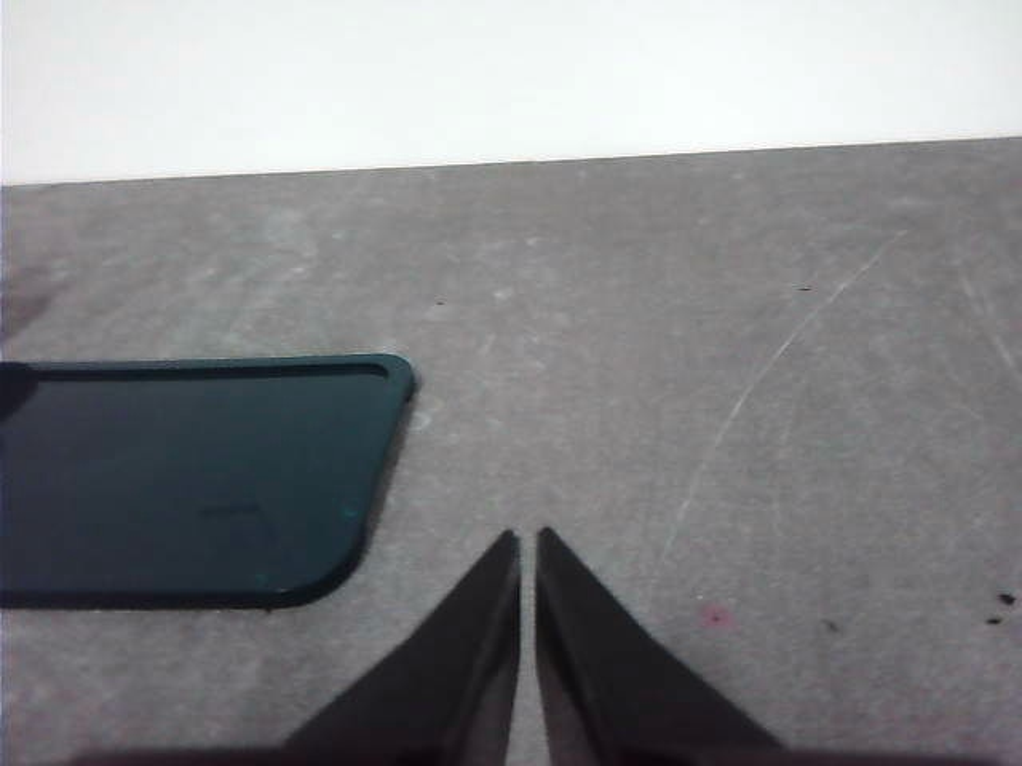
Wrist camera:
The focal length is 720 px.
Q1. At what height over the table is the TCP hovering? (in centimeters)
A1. 11.5 cm

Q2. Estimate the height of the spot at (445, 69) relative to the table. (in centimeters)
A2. 8.3 cm

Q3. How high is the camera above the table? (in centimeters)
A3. 20.8 cm

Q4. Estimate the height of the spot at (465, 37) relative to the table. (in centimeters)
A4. 10.8 cm

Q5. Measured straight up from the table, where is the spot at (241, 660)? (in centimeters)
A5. 0.0 cm

